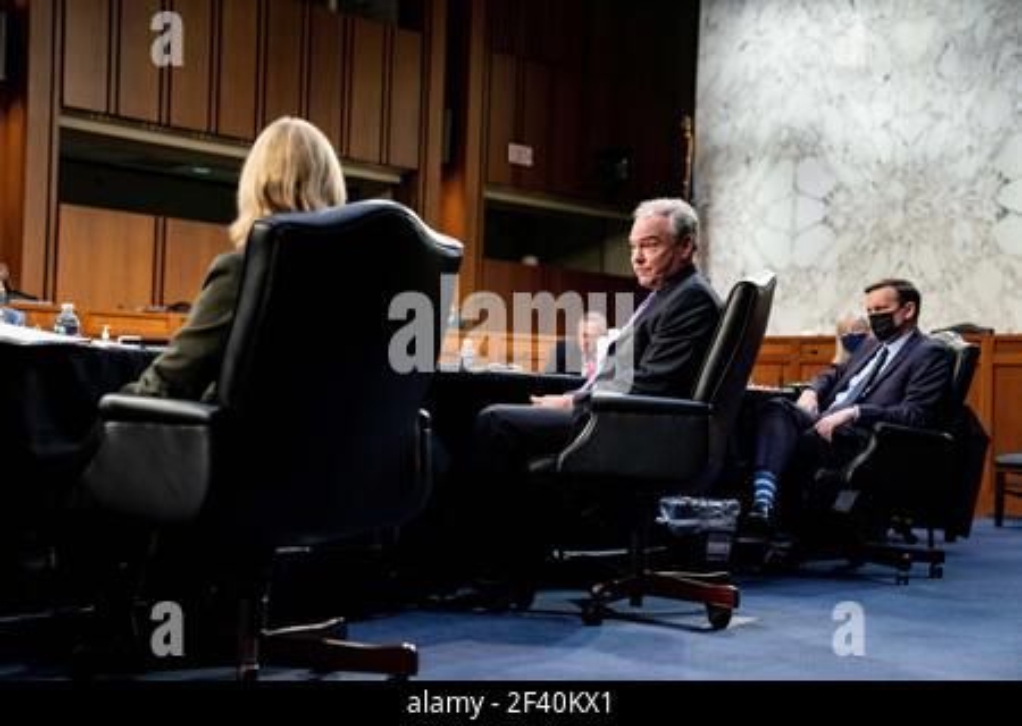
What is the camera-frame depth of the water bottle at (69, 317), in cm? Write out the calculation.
Edges: (67, 302), (67, 336)
Physical span across the view ≈ 10.1 cm
Span in pixels = 336 − 302 = 34 px
Focal length ≈ 1300 px
Distance = focal length × physical span / span in pixels = 1300 × 10.1 / 34 = 386.2 cm
